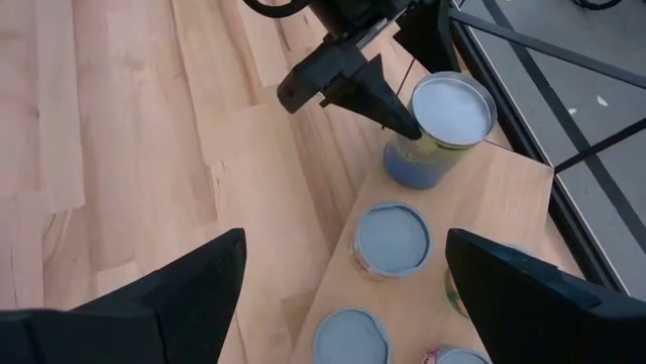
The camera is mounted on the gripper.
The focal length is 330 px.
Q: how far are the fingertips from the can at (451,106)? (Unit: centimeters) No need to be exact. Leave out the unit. 20
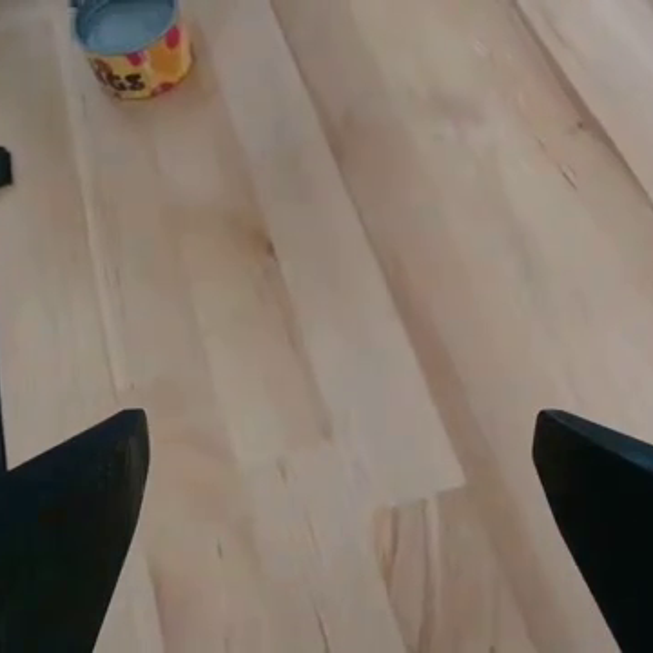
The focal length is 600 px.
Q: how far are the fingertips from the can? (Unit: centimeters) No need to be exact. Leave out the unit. 33
